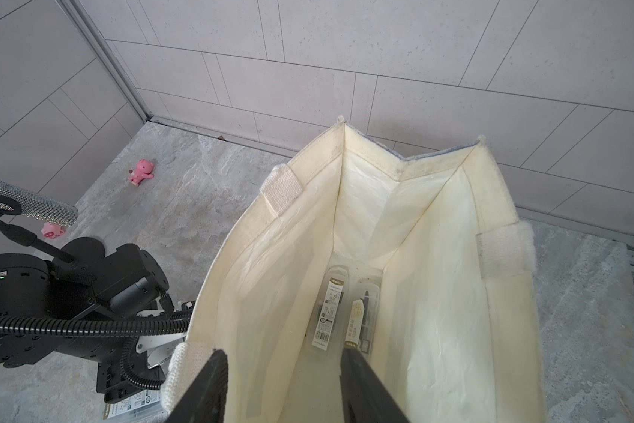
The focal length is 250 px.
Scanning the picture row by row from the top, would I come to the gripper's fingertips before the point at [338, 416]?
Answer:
Yes.
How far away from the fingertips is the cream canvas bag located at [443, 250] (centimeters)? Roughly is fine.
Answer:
22 cm.
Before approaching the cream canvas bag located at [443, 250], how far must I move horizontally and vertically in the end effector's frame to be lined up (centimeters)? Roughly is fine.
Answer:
16 cm right; 5 cm down.
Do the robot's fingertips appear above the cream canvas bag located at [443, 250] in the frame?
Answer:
No.
